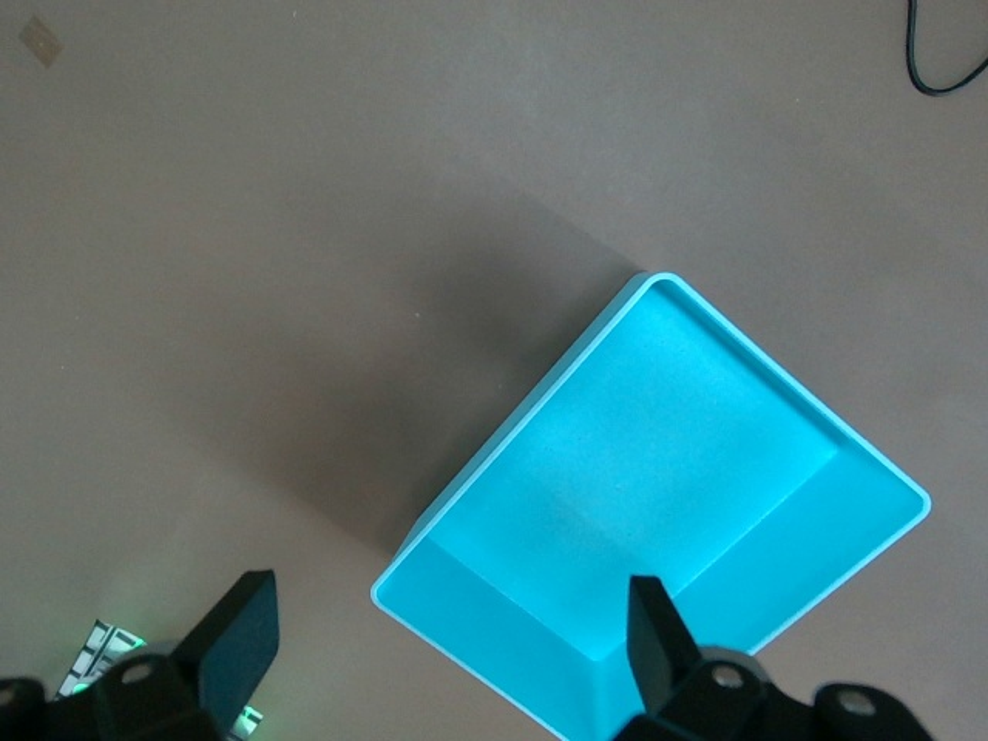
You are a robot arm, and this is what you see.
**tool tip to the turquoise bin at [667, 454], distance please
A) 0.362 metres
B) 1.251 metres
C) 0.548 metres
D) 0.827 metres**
A

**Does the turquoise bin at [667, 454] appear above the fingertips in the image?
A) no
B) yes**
B

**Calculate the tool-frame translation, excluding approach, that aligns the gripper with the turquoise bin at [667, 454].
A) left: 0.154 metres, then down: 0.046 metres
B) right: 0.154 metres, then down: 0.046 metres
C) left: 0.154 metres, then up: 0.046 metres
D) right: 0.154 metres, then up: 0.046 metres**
B

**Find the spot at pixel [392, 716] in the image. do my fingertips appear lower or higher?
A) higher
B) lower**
A

